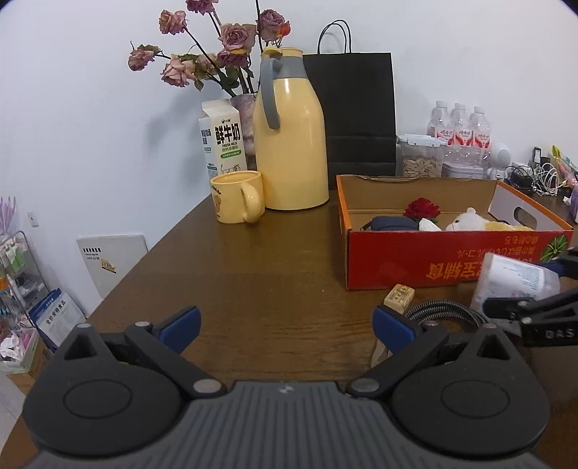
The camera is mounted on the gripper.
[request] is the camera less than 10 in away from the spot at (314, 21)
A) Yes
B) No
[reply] B) No
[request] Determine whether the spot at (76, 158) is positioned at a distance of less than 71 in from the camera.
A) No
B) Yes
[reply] B) Yes
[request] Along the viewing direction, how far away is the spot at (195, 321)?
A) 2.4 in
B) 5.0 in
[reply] B) 5.0 in
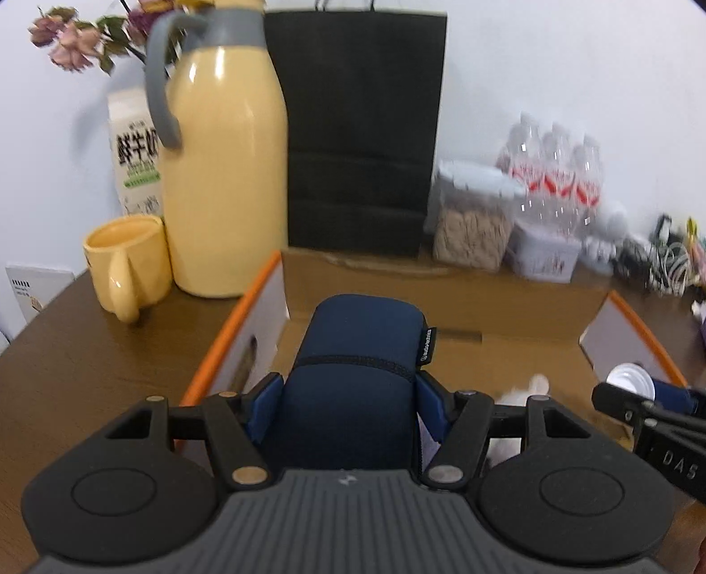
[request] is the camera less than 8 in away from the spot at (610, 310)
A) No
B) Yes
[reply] A) No
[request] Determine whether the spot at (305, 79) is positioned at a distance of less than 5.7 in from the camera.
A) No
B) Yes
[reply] A) No
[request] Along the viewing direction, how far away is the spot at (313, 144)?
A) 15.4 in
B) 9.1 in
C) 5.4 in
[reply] A) 15.4 in
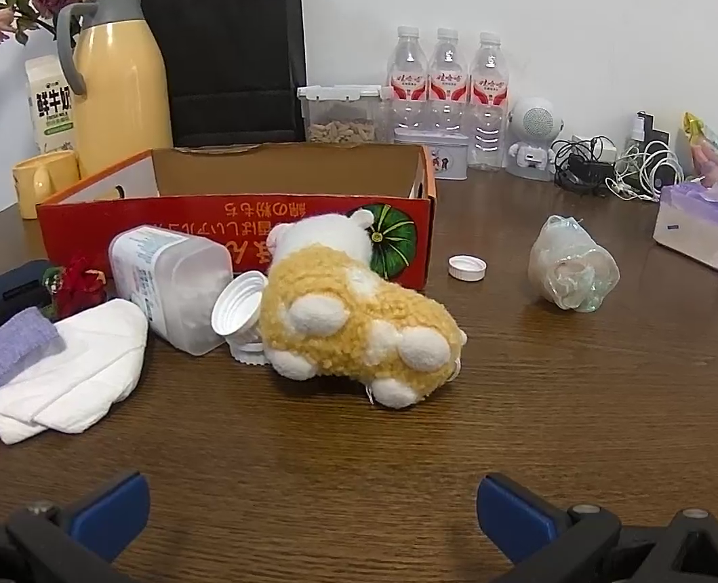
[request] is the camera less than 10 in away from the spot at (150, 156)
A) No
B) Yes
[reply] A) No
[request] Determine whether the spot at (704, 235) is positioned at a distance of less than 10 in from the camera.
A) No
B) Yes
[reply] A) No
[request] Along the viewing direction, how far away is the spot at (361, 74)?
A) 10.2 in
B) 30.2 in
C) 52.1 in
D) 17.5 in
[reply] B) 30.2 in
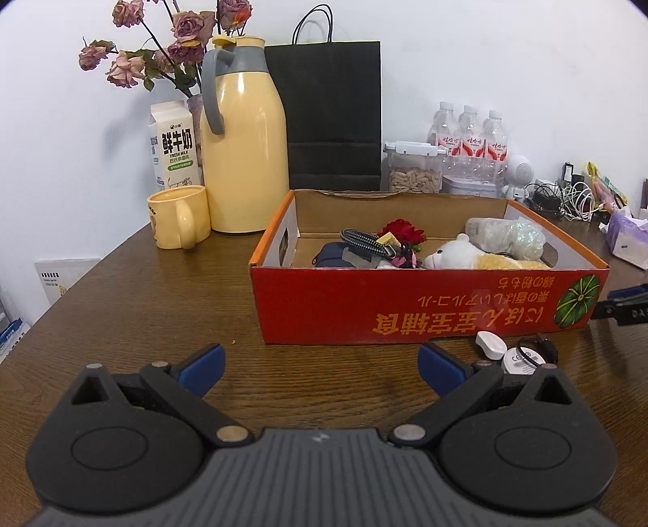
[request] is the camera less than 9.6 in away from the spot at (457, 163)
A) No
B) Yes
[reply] A) No
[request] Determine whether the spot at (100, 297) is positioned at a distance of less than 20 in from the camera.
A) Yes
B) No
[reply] A) Yes
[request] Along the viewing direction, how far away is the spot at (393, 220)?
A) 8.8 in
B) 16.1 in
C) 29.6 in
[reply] B) 16.1 in
